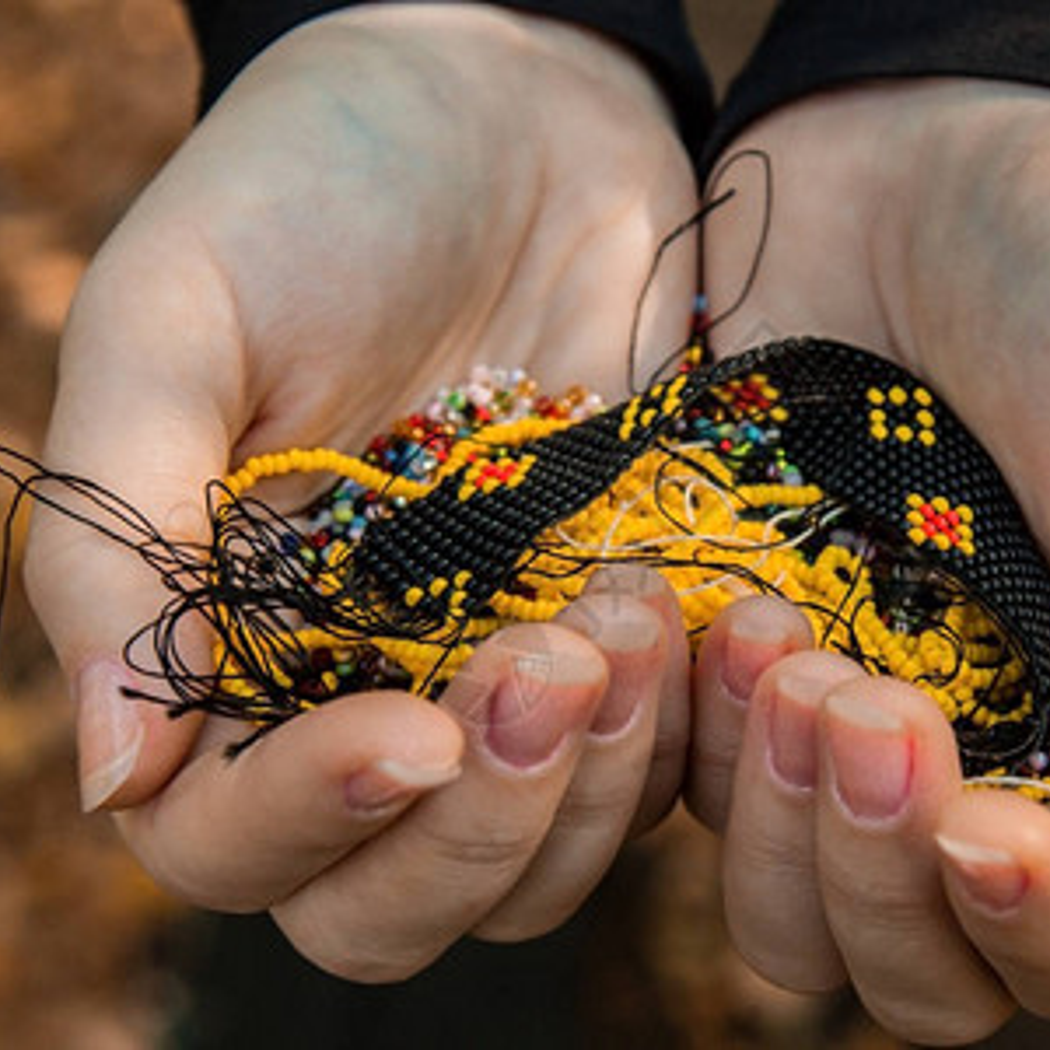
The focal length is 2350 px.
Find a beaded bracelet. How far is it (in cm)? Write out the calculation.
Location: (677, 509)
Endpoints: (215, 530), (1041, 565)
Size in the image = √((1041 - 215)² + (565 - 530)²) = 827 px
Real size ≈ 10.5 cm
Depth = focal length · real size / size in the image = 2350 · 10.5 / 827 = 29.8 cm
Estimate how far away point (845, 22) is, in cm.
36.7
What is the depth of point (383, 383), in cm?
32.6
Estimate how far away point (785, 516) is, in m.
0.307
